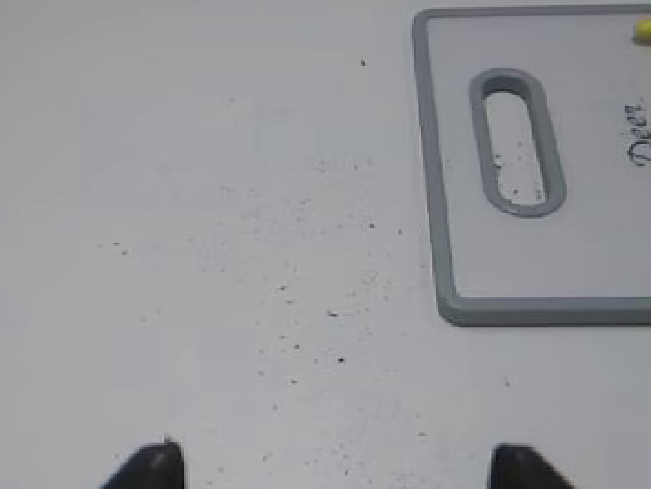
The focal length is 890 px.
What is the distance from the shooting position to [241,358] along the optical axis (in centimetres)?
39.7

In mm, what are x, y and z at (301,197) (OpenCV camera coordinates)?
(-12, -24, 459)

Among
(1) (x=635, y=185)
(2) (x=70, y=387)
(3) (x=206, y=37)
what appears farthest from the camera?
(3) (x=206, y=37)

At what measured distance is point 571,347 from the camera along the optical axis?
1.301 feet

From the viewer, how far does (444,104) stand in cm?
49.5

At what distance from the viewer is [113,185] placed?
468 mm

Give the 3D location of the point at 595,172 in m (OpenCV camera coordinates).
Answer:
(0.137, -0.036, 0.456)

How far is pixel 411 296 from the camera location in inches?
16.43

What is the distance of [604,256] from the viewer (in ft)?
1.382

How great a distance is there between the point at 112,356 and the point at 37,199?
0.363 feet

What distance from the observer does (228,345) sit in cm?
40.1

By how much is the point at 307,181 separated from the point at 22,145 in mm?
158

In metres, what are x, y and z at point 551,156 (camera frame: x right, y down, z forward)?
(0.116, -0.045, 0.463)

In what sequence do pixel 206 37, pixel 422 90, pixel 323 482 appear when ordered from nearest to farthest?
1. pixel 323 482
2. pixel 422 90
3. pixel 206 37

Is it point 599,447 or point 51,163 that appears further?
point 51,163

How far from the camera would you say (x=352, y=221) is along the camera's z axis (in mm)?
448

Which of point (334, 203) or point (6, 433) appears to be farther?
point (334, 203)

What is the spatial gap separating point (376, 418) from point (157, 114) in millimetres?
226

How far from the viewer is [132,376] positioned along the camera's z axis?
0.391m

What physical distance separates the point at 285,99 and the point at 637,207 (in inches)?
7.81

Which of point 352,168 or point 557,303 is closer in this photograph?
point 557,303

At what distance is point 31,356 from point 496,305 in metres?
0.210

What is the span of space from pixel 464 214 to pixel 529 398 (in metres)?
0.103
